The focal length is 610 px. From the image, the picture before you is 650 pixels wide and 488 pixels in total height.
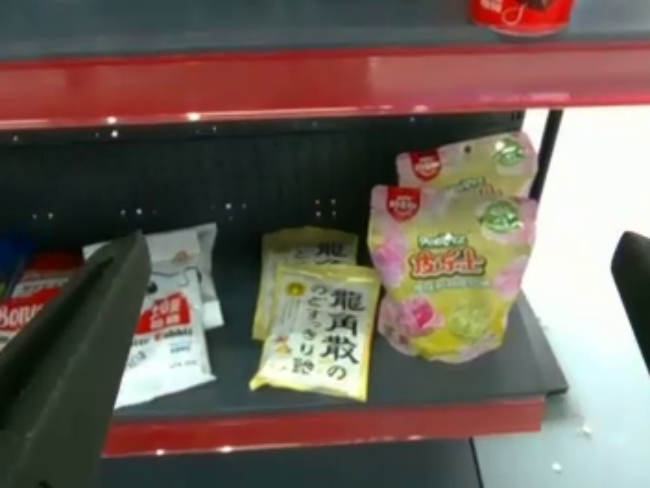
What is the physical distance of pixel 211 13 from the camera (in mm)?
428

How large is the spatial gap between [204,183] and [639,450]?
106.5cm

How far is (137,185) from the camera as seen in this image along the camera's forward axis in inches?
32.94

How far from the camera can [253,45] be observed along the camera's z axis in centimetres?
38.2

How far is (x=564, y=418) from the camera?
1.31 meters

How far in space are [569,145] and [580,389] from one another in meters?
0.98

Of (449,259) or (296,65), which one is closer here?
(296,65)

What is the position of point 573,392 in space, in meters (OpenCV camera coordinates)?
(0.565, 0.336, 1.368)

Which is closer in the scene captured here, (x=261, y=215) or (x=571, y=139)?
(x=261, y=215)

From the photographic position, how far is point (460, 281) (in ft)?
2.19

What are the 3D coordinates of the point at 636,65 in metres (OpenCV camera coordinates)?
(0.198, -0.113, 0.392)

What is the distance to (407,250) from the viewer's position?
2.178ft

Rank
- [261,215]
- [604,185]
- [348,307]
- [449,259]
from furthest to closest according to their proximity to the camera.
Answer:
[604,185], [261,215], [348,307], [449,259]

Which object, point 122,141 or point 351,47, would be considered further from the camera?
point 122,141

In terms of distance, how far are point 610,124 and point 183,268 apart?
1852 mm

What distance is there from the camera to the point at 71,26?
414 mm

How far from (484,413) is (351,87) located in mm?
457

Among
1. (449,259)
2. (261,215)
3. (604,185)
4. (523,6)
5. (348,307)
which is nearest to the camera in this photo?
(523,6)

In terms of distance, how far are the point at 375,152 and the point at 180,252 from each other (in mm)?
289

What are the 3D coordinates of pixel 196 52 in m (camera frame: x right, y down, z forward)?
(-0.077, -0.116, 0.381)

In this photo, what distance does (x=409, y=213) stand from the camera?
0.66 metres

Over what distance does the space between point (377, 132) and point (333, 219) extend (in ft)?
0.49

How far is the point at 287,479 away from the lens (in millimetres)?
1064
